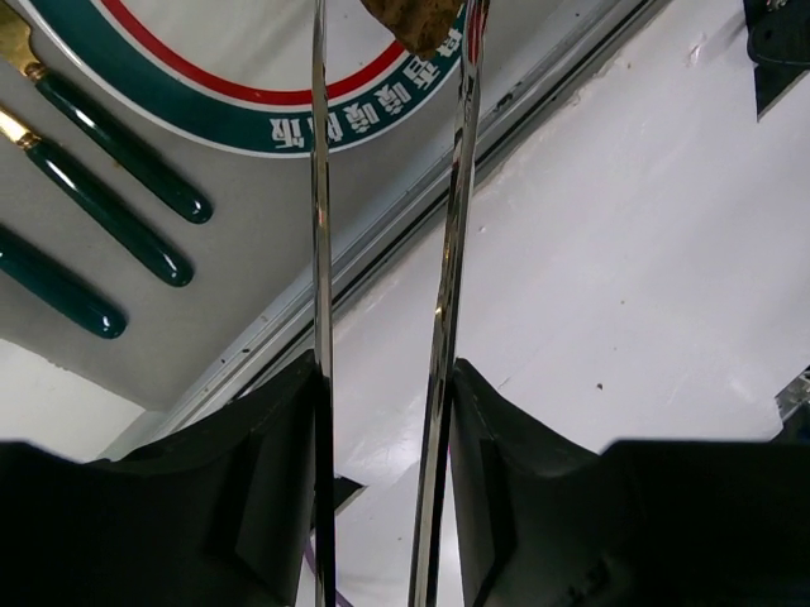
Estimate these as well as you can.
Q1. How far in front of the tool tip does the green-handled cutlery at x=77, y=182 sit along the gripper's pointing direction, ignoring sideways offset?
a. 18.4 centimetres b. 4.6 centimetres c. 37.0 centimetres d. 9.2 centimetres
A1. d

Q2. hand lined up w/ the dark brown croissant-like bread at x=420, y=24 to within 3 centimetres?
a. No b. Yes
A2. a

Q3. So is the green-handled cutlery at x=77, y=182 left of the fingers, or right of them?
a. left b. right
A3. a

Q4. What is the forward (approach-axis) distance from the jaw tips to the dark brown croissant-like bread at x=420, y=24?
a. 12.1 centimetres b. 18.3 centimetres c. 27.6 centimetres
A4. a

